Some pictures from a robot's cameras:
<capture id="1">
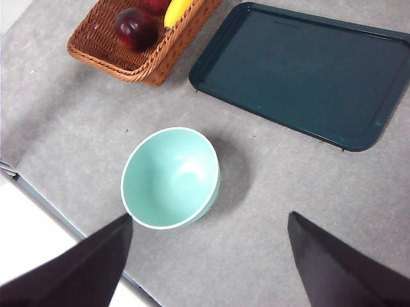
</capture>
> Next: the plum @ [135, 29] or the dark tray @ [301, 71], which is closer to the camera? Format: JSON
{"answer": "dark tray"}
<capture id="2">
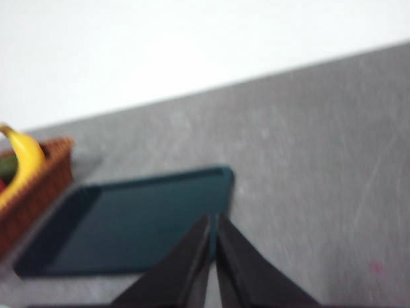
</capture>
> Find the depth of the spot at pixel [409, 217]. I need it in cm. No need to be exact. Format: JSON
{"answer_cm": 26}
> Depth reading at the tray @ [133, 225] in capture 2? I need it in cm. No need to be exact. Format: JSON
{"answer_cm": 37}
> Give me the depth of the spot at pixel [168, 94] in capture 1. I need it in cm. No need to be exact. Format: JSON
{"answer_cm": 44}
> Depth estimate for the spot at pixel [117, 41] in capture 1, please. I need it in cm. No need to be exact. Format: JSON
{"answer_cm": 52}
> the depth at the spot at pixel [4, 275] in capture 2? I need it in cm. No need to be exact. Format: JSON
{"answer_cm": 37}
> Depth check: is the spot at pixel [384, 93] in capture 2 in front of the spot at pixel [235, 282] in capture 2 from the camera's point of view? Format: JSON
{"answer": false}
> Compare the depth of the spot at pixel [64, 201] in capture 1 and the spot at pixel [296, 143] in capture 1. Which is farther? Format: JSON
{"answer": "spot at pixel [64, 201] in capture 1"}
